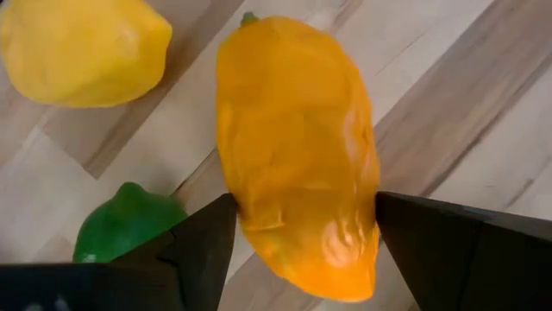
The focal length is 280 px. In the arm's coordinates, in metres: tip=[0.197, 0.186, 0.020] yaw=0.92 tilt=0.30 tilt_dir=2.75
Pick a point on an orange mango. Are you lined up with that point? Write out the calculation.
Orange mango: pixel (297, 150)
Going straight down, the gripper lands at: (308, 204)
Offset right in the image ≈ -0.005 m
Offset up in the image ≈ 0.021 m
Image right, in the arm's axes = (cos(yaw), sin(yaw)) = (cos(0.92), sin(0.92)) = (0.606, 0.796)
Image up, in the arm's axes = (-sin(yaw), cos(yaw)) = (-0.796, 0.606)
Move = offset right · image right + offset up · image up = -0.005 · (0.606, 0.796) + 0.021 · (-0.796, 0.606) = (-0.020, 0.009) m
Target = tip + move = (0.197, 0.186) + (-0.020, 0.009) = (0.177, 0.195) m
Distance to move = √((-0.020)² + 0.009²) = 0.022 m
Lined up (within 0.02 m)? 0.022 ≥ 0.02, so no
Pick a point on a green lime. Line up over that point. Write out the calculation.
Green lime: pixel (125, 225)
Going straight down, the gripper lands at: (308, 204)
Offset right in the image ≈ -0.074 m
Offset up in the image ≈ -0.010 m
Image right, in the arm's axes = (cos(yaw), sin(yaw)) = (cos(0.92), sin(0.92)) = (0.606, 0.796)
Image up, in the arm's axes = (-sin(yaw), cos(yaw)) = (-0.796, 0.606)
Move = offset right · image right + offset up · image up = -0.074 · (0.606, 0.796) + (-0.010) · (-0.796, 0.606) = (-0.037, -0.065) m
Target = tip + move = (0.197, 0.186) + (-0.037, -0.065) = (0.160, 0.121) m
Distance to move = √((-0.037)² + (-0.065)²) = 0.075 m
Lined up to begin with (within 0.02 m)? 0.075 ≥ 0.02, so no
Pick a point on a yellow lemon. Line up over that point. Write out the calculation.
Yellow lemon: pixel (82, 52)
Going straight down, the gripper lands at: (308, 204)
Offset right in the image ≈ -0.085 m
Offset up in the image ≈ 0.057 m
Image right, in the arm's axes = (cos(yaw), sin(yaw)) = (cos(0.92), sin(0.92)) = (0.606, 0.796)
Image up, in the arm's axes = (-sin(yaw), cos(yaw)) = (-0.796, 0.606)
Move = offset right · image right + offset up · image up = -0.085 · (0.606, 0.796) + 0.057 · (-0.796, 0.606) = (-0.097, -0.033) m
Target = tip + move = (0.197, 0.186) + (-0.097, -0.033) = (0.100, 0.153) m
Distance to move = √((-0.097)² + (-0.033)²) = 0.102 m
Lined up to begin with (within 0.02 m)? 0.102 ≥ 0.02, so no
